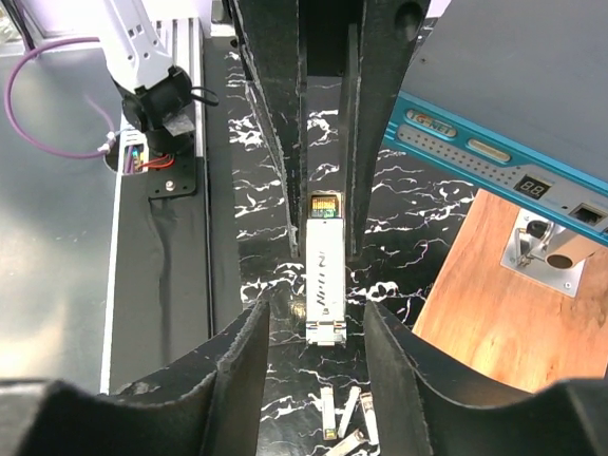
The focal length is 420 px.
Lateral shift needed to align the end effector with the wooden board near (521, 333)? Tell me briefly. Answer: About 0.249 m to the right, I think.
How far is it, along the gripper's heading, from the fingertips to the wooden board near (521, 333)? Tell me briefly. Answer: 0.172 m forward.
